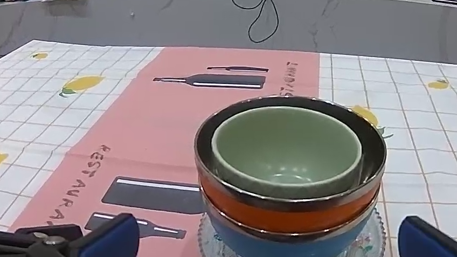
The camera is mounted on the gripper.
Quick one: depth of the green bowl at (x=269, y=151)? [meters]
Maybe 0.255 m.
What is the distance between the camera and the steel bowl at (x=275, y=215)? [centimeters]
About 21.1 cm from the camera.
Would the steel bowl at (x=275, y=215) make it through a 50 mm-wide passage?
No
